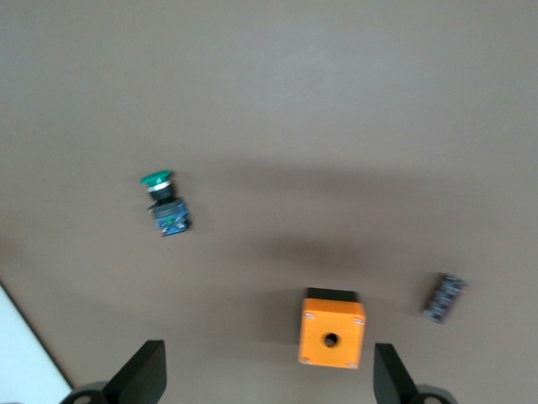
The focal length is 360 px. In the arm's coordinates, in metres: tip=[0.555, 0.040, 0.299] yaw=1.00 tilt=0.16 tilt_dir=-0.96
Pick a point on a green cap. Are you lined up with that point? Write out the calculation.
Green cap: pixel (160, 177)
Going straight down, the gripper lands at: (299, 207)
Error right in the image ~ -0.165 m
Error up in the image ~ 0.045 m
Image right, in the arm's axes = (cos(yaw), sin(yaw)) = (cos(1.00), sin(1.00)) = (0.540, 0.841)
Image up, in the arm's axes = (-sin(yaw), cos(yaw)) = (-0.841, 0.540)
Move = error right * image right + error up * image up = -0.165 * (0.540, 0.841) + 0.045 * (-0.841, 0.540) = (-0.127, -0.114) m
Goal = tip + move = (0.555, 0.040) + (-0.127, -0.114) = (0.428, -0.074) m
Distance to move = sqrt((-0.127)**2 + (-0.114)**2) = 0.171 m
Lined up (within 0.02 m)? 0.171 >= 0.02, so no
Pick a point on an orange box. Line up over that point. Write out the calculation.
Orange box: pixel (334, 322)
Going straight down, the gripper lands at: (299, 207)
Error right in the image ~ 0.043 m
Error up in the image ~ -0.134 m
Image right, in the arm's axes = (cos(yaw), sin(yaw)) = (cos(1.00), sin(1.00)) = (0.540, 0.841)
Image up, in the arm's axes = (-sin(yaw), cos(yaw)) = (-0.841, 0.540)
Move = error right * image right + error up * image up = 0.043 * (0.540, 0.841) + (-0.134) * (-0.841, 0.540) = (0.136, -0.036) m
Goal = tip + move = (0.555, 0.040) + (0.136, -0.036) = (0.691, 0.004) m
Distance to move = sqrt(0.136**2 + (-0.036)**2) = 0.141 m
Already lined up (within 0.02 m)? 0.141 >= 0.02, so no
